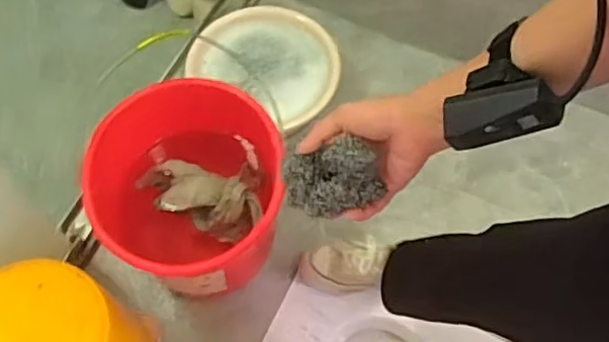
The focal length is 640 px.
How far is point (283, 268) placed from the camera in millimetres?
1242

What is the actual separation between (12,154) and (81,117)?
0.582 ft

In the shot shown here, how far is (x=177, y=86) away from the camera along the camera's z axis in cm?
109.5

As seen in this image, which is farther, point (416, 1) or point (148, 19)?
point (148, 19)

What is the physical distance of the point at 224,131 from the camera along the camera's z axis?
1170mm

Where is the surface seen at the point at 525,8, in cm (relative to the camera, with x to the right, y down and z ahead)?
(42.7, -31.3, 123.8)

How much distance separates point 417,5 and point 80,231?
0.840 metres

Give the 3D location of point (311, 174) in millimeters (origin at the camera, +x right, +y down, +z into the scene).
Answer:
(6, 3, 559)

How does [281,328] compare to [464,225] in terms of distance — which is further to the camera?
[464,225]

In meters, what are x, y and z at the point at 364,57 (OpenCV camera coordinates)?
(0.138, -0.260, 1.465)

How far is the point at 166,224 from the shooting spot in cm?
121.8

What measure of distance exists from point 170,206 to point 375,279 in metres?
0.380

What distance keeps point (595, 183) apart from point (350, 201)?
968 mm

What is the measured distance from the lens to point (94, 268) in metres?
1.255

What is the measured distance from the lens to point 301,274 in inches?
47.18

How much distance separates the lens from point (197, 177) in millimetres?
1125

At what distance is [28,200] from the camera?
4.864 feet

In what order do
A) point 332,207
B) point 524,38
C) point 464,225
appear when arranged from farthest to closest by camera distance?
point 464,225 → point 332,207 → point 524,38

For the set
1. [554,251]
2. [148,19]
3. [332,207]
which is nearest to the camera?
[332,207]

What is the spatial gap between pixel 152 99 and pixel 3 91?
0.564m

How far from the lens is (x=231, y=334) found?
1.218 metres

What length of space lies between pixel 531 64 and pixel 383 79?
107.9 cm

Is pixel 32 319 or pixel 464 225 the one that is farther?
pixel 464 225
